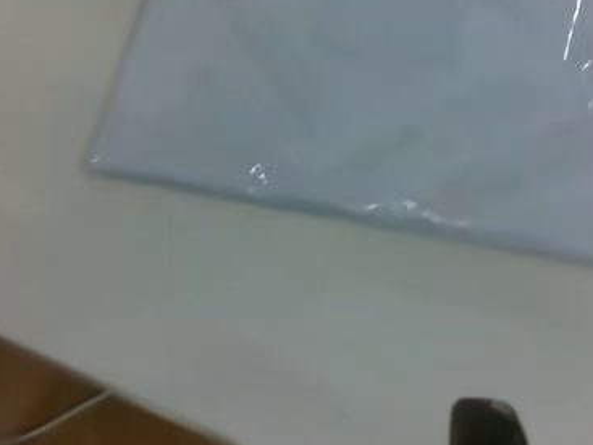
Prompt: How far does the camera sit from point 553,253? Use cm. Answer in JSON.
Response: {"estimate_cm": 53.9}

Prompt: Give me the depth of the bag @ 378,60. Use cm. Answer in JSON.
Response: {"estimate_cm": 60.0}

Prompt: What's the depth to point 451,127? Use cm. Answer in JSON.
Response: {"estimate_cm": 57.7}

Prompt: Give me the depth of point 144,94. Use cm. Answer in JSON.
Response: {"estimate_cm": 60.4}

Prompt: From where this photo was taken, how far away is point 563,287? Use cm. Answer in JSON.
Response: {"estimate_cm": 53.0}

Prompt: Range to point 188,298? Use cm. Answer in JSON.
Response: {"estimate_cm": 54.5}

